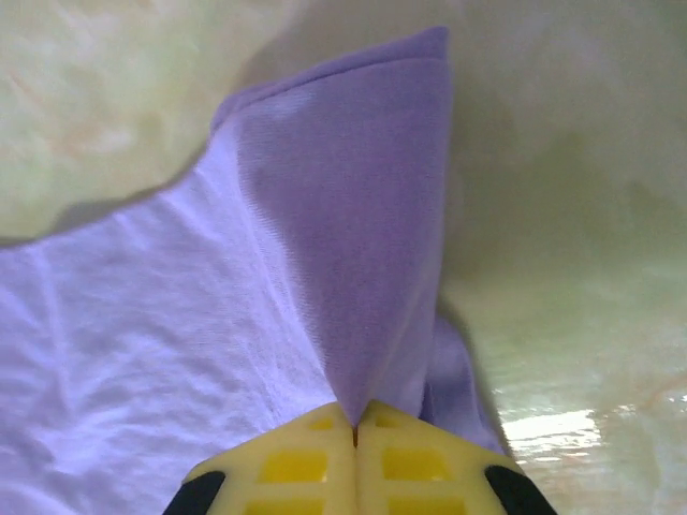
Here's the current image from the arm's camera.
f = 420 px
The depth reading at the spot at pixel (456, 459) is 6.6 cm.
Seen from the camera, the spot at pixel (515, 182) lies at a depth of 10.5 cm.
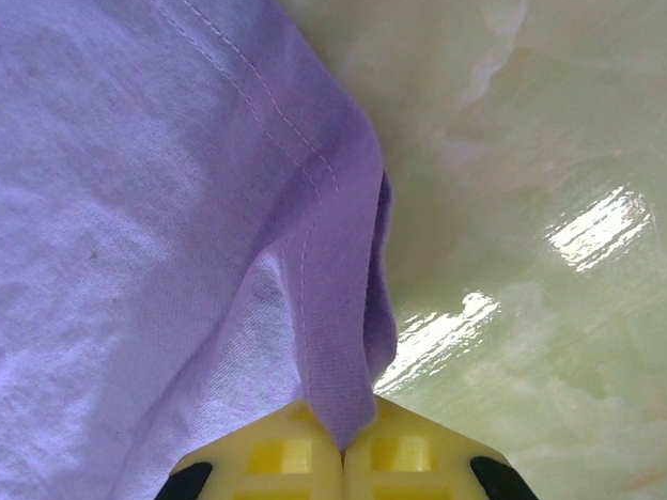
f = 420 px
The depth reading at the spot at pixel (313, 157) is 10.3 cm.
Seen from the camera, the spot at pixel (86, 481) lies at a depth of 17.6 cm.
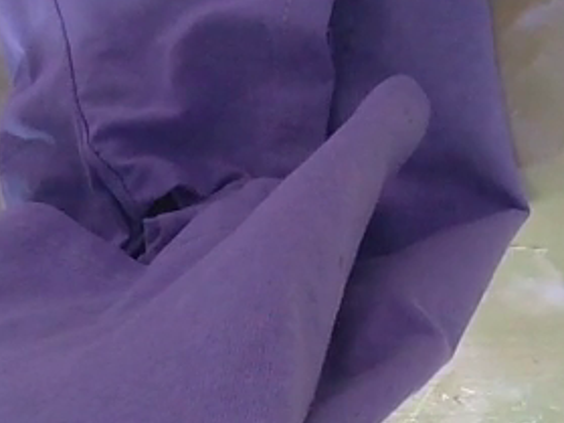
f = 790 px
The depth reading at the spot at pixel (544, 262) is 23.8 cm.
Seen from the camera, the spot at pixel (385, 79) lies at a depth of 22.7 cm.
